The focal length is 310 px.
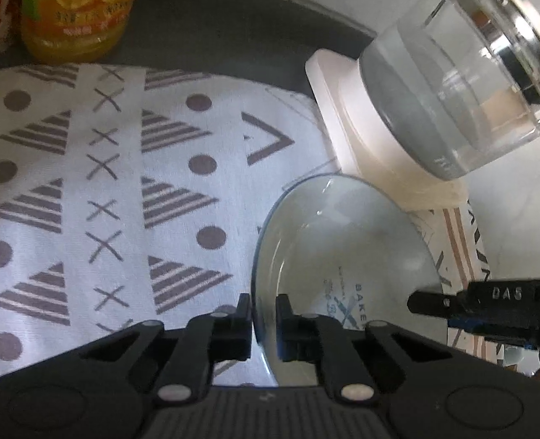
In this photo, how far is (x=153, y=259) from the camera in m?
0.153

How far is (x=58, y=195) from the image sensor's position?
0.443 ft

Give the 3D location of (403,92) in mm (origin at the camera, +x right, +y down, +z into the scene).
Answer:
(94, -90, 194)

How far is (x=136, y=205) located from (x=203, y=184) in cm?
4.2

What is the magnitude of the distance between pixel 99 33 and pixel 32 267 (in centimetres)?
14.1

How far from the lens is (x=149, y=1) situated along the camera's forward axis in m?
0.181

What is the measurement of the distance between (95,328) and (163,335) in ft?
0.219

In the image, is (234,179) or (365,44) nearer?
(234,179)

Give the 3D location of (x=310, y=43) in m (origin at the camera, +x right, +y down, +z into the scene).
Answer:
(0.039, -0.170, 0.268)

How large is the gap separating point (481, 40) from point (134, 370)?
0.771 ft

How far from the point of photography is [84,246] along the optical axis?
13.6 centimetres

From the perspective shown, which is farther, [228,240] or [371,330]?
[228,240]

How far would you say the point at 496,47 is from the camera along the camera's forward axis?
0.134 meters

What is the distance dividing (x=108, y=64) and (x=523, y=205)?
0.983 metres

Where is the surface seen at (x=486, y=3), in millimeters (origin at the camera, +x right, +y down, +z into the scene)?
(134, -135, 124)

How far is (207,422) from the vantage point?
4.9 centimetres

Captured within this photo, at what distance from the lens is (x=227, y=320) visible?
10.2 centimetres

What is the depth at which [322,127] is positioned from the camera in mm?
247

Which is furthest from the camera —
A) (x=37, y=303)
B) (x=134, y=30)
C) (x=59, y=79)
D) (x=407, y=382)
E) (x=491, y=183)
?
(x=491, y=183)

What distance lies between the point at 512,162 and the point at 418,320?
82.0 centimetres

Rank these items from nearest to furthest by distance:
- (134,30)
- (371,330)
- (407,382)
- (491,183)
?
(407,382), (371,330), (134,30), (491,183)

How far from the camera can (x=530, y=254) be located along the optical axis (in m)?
0.670

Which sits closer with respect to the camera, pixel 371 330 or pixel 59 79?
pixel 371 330
